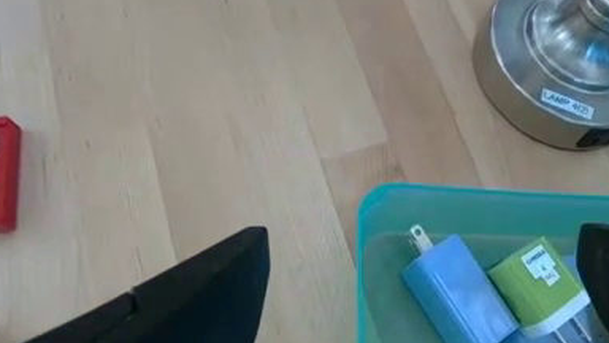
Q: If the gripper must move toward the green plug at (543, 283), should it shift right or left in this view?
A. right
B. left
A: A
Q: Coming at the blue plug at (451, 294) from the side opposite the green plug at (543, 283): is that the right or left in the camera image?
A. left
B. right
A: A
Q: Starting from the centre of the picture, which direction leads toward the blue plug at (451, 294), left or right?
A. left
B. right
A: B
